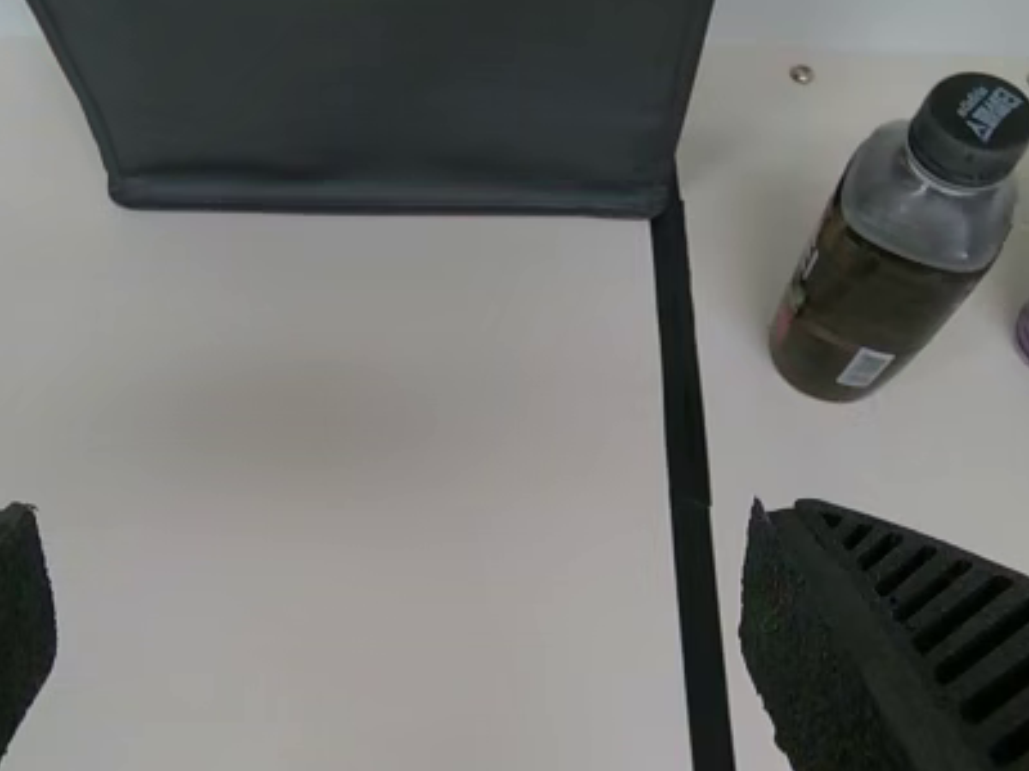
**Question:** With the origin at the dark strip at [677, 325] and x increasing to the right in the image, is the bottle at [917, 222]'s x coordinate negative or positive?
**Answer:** Positive

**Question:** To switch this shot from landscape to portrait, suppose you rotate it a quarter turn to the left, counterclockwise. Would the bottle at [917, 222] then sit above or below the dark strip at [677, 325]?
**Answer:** Above

